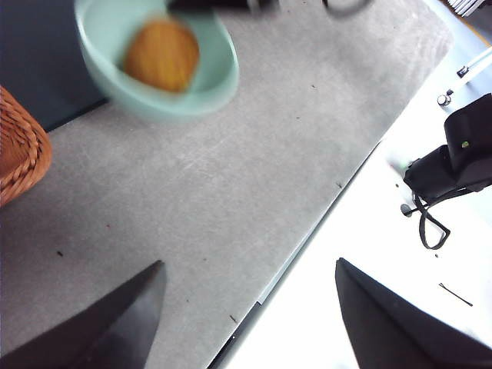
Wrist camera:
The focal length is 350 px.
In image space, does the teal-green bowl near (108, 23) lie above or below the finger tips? above
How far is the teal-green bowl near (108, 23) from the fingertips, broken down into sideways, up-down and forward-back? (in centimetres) left: 11.7; up: 9.4; forward: 20.6
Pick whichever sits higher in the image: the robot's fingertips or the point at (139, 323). the robot's fingertips
